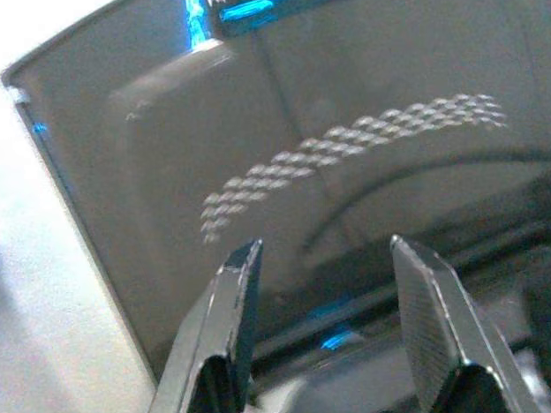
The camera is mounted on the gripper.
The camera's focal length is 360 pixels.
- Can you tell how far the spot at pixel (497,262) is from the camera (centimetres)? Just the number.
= 33.8
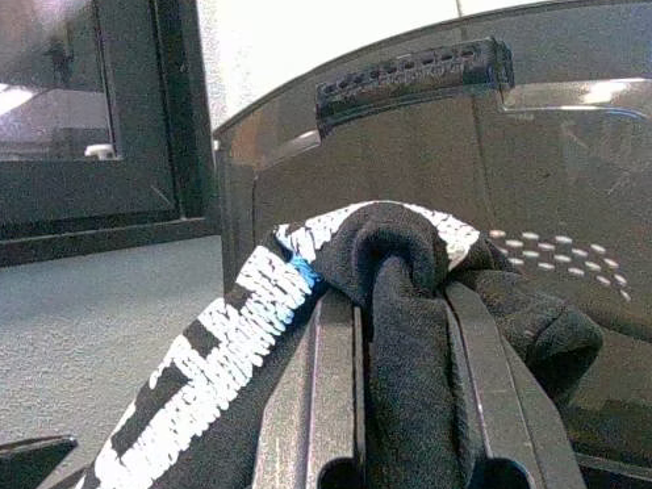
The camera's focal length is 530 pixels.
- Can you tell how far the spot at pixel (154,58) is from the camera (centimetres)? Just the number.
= 68.4
